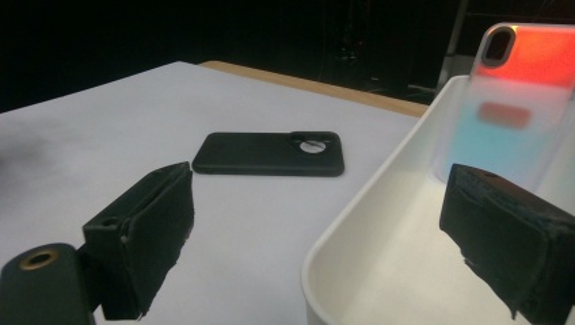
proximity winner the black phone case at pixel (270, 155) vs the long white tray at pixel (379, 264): the long white tray
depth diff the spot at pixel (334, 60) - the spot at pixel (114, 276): 63.6 in
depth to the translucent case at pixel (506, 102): 10.1 in
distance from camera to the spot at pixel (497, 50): 9.9 in
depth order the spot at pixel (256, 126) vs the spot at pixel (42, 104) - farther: the spot at pixel (42, 104)
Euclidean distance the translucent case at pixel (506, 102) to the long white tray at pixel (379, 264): 7.3 in
